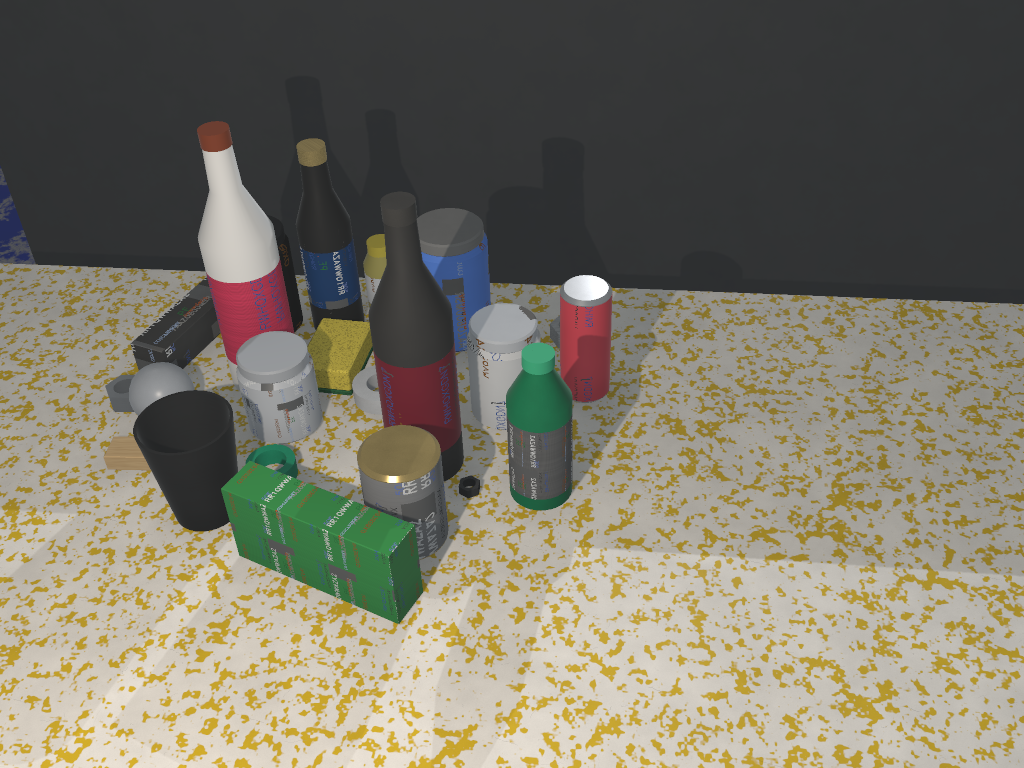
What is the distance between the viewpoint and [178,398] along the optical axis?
1.058 meters

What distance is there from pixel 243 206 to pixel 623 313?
18.17 inches

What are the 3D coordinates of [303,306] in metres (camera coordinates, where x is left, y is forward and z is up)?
(0.252, 1.354, 0.094)

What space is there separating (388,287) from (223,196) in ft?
0.736

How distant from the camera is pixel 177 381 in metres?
1.161

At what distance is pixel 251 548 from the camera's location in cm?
102.7

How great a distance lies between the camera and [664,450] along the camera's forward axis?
3.737 feet

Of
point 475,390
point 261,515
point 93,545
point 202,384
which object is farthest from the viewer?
point 202,384

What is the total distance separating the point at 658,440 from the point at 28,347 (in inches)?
29.05

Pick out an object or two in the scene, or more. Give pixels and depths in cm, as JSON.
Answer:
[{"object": "bottle", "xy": [326, 241], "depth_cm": 122.2}, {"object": "jar", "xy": [497, 357], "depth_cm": 110.5}]

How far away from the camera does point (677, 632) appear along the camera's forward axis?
0.963 m

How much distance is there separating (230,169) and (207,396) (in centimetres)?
22.0

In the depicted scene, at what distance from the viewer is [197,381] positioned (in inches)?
49.18

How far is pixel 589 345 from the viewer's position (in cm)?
114.5

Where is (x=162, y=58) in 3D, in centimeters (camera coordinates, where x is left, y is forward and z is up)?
(48.6, 156.0, 45.3)

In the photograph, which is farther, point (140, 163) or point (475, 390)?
point (140, 163)

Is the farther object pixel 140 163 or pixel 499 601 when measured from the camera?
pixel 140 163

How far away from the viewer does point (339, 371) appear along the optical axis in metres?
1.202
